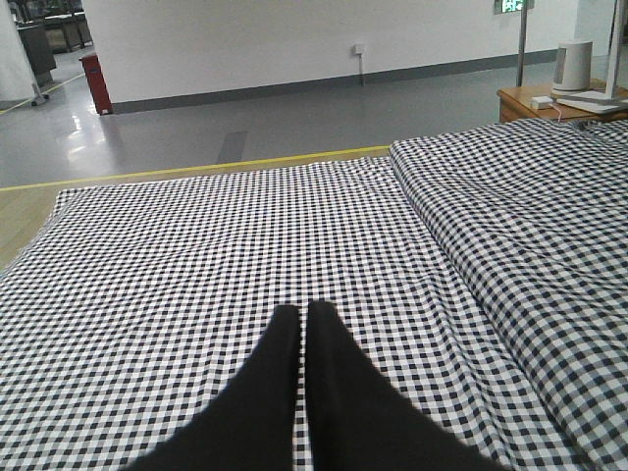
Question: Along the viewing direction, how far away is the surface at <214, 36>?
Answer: Close to 430 centimetres.

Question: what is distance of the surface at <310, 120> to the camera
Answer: It's roughly 367 centimetres from the lens.

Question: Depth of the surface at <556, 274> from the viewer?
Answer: It's about 73 centimetres away.

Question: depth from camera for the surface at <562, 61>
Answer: 177 centimetres from the camera.

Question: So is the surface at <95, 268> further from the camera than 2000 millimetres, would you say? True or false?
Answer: false

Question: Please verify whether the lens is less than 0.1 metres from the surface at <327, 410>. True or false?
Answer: true

